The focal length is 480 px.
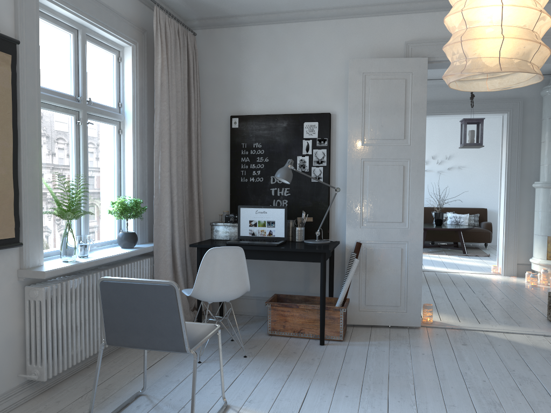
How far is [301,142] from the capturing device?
4.37 m

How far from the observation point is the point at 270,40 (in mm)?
4445

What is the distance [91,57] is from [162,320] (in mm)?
2238

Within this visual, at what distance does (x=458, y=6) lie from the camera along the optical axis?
159cm

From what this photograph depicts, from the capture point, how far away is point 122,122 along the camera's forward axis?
3844 millimetres

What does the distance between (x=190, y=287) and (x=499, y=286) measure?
4.02m

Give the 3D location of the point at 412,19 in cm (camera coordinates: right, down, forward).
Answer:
(119, -170, 414)

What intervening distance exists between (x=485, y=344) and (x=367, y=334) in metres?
0.92

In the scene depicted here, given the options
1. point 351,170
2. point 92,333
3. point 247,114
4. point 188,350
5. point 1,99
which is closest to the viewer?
point 188,350

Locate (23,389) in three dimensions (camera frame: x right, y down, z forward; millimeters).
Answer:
(-1444, 999, 2733)

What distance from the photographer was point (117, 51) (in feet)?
12.4

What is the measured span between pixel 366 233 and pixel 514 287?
2.95 m

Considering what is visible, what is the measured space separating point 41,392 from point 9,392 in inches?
8.2

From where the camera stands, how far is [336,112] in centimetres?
434

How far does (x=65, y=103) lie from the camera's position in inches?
125

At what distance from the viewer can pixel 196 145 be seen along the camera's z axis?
176 inches

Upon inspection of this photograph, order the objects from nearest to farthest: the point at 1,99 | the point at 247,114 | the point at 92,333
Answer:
the point at 1,99
the point at 92,333
the point at 247,114

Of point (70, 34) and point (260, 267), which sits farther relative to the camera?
point (260, 267)

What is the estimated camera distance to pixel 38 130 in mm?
2798

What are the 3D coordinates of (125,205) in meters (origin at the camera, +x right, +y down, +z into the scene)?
(-1.13, -0.08, 3.61)

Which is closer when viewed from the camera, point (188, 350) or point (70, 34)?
point (188, 350)

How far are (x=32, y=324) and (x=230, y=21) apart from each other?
10.3 feet

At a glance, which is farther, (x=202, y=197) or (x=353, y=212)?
(x=202, y=197)
